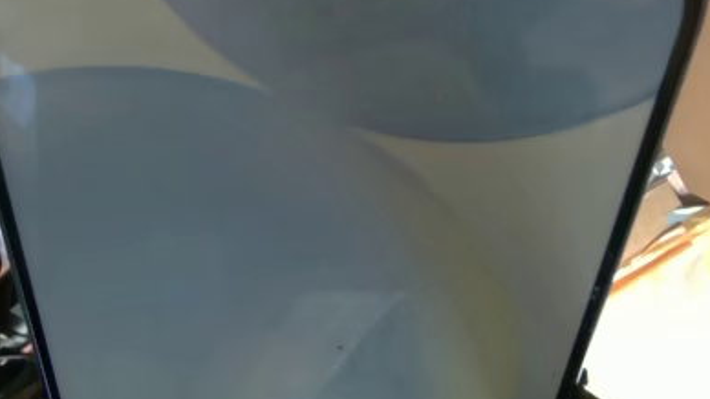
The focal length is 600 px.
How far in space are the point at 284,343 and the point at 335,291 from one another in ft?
0.04

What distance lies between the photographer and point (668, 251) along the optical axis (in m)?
1.11

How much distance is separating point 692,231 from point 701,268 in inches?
3.21

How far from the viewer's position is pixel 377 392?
0.08 metres

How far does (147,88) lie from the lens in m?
0.06

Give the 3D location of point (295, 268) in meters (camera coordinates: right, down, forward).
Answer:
(-0.007, 0.008, 0.073)

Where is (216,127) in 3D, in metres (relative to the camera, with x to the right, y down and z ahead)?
(-0.015, -0.008, 0.064)

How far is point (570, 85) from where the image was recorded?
6.3cm

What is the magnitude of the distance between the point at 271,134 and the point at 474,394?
1.85 inches

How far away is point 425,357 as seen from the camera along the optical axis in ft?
0.27

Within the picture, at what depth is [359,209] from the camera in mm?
70

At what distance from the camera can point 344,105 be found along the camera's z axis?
0.210 ft

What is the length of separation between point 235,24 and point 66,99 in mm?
20

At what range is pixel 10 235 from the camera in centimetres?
6.9

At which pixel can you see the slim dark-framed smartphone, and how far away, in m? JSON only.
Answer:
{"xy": [317, 218], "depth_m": 0.070}
